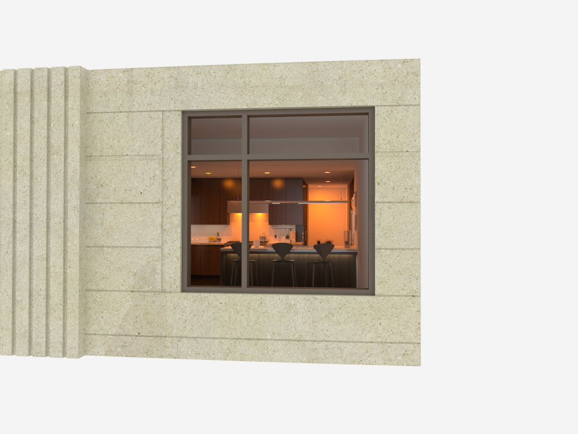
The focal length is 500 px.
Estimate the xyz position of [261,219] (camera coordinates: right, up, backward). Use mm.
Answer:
(-723, -67, -13214)

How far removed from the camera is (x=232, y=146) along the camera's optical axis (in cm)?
942

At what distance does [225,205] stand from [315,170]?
3015mm

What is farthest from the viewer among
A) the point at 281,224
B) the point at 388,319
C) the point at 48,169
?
the point at 281,224

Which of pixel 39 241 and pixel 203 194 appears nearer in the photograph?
pixel 39 241

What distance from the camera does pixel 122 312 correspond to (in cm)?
610

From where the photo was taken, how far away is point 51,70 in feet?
20.0

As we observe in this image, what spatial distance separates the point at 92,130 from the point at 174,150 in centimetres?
107

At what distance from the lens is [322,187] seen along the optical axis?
54.0 ft

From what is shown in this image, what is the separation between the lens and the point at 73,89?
6.05 m

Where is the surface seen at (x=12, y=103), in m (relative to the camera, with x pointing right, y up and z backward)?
(-3.40, 1.39, -6.17)

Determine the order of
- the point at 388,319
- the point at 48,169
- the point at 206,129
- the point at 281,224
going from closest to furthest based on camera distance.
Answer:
1. the point at 388,319
2. the point at 48,169
3. the point at 206,129
4. the point at 281,224

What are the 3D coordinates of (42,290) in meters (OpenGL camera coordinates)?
(-3.00, -0.89, -6.08)

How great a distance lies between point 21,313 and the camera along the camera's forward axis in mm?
6114

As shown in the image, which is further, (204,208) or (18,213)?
(204,208)

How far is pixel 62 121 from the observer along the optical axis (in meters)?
6.07

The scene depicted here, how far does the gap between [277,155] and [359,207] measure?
3300 millimetres

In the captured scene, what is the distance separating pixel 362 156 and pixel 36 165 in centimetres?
395

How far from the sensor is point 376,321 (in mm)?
5756

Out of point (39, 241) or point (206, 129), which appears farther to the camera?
point (206, 129)

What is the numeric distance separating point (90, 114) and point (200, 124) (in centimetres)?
212

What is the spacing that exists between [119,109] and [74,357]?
9.99 ft

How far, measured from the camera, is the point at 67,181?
6.09m
